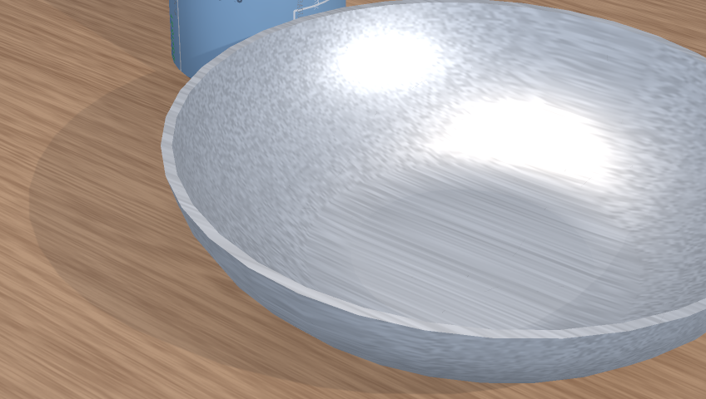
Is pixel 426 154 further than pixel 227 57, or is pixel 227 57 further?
pixel 426 154

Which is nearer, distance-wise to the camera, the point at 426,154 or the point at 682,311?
the point at 682,311

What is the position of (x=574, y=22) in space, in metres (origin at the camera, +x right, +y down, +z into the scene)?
(0.072, -0.057, 0.428)

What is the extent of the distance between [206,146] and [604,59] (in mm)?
135

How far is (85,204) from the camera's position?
0.409m

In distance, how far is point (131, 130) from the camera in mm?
447

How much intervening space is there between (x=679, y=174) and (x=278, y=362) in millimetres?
139

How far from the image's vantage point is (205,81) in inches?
15.20

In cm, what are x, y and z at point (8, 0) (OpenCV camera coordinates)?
(-13.8, -8.0, 52.9)

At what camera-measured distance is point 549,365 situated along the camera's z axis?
0.299 meters

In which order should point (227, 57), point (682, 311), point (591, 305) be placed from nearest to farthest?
1. point (682, 311)
2. point (591, 305)
3. point (227, 57)

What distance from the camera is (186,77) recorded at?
1.573ft

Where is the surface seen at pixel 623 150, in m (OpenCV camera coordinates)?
(0.085, -0.015, 0.415)

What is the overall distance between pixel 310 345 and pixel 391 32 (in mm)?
124

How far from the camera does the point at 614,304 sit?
367mm

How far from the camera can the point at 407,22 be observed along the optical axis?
1.421ft

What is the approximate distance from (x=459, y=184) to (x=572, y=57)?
0.189 feet

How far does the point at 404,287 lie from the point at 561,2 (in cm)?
21.3

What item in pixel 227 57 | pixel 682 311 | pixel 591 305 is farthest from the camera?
pixel 227 57

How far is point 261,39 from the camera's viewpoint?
1.337ft

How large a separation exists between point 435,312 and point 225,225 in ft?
0.205

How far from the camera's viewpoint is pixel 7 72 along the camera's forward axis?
47.8cm
